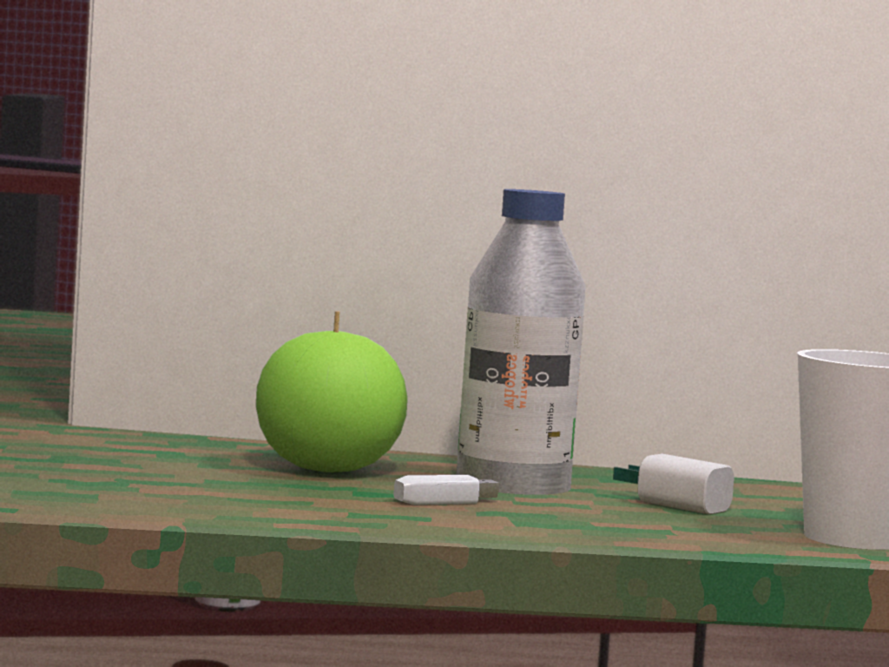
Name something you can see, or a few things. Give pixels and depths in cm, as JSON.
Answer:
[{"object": "plug", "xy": [444, 490], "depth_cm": 108.0}]

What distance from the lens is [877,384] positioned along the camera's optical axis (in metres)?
1.028

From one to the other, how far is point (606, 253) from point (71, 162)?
1.140m

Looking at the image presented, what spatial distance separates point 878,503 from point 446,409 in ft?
0.891

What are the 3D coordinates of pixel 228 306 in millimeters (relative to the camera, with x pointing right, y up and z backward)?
(-113, 14, -1234)

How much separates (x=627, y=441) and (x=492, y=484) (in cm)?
15.0

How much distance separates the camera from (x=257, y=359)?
48.63 inches

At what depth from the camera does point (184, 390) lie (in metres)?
1.240

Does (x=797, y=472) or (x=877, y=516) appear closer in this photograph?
(x=877, y=516)

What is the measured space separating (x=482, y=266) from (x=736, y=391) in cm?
17.0

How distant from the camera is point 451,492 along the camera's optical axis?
3.549 feet

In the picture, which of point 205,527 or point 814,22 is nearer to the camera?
point 205,527

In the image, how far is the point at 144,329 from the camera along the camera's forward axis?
1238mm

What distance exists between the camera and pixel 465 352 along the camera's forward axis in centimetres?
114.2

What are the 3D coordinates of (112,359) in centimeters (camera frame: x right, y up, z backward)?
(-17.5, -1.4, -124.1)

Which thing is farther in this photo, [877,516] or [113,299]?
[113,299]

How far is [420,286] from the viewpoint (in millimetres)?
1225

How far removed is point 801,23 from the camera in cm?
119.8
